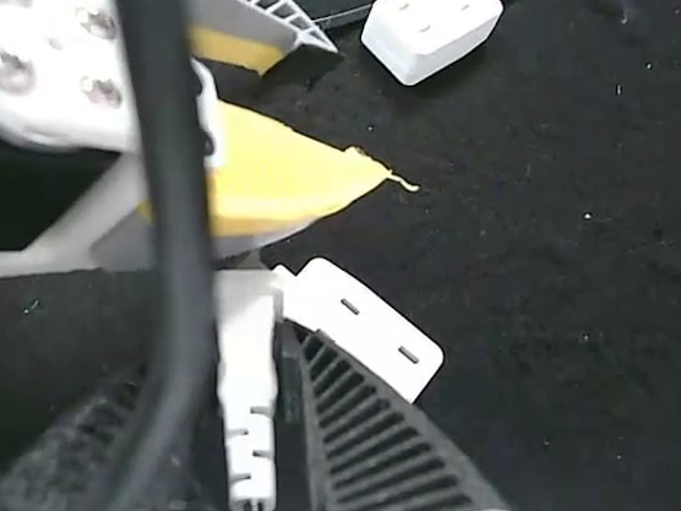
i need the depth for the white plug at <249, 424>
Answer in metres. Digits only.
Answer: 0.109
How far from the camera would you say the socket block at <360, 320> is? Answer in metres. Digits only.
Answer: 0.202
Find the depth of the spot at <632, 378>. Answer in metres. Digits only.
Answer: 0.219
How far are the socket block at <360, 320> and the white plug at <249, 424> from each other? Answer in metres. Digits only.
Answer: 0.095
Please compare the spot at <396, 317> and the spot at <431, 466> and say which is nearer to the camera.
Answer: spot at <431, 466>
